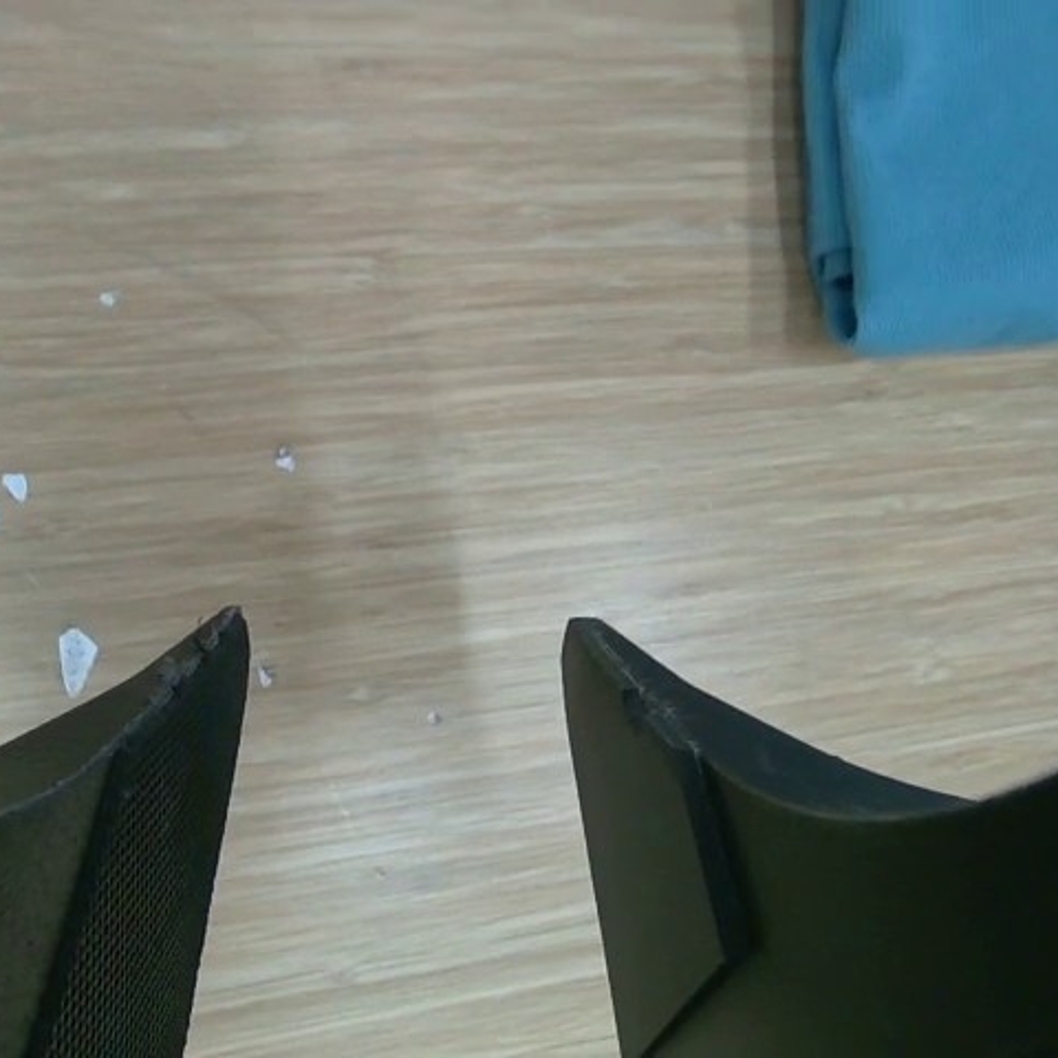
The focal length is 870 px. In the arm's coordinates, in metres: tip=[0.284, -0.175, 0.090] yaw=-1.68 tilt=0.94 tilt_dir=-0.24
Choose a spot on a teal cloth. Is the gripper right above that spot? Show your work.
Teal cloth: pixel (970, 122)
Going straight down, the gripper lands at: (362, 618)
Gap right in the picture ≈ 0.153 m
Gap up in the picture ≈ 0.126 m
Picture right, in the arm's axes = (cos(yaw), sin(yaw)) = (cos(-1.68), sin(-1.68)) = (-0.109, -0.994)
Picture up, in the arm's axes = (-sin(yaw), cos(yaw)) = (0.994, -0.109)
Move = gap right · picture right + gap up · picture up = 0.153 · (-0.109, -0.994) + 0.126 · (0.994, -0.109) = (0.109, -0.166) m
Goal = tip + move = (0.284, -0.175) + (0.109, -0.166) = (0.393, -0.341) m
Length of the move = √(0.109² + (-0.166)²) = 0.199 m
Lined up (within 0.02 m)? 0.199 ≥ 0.02, so no
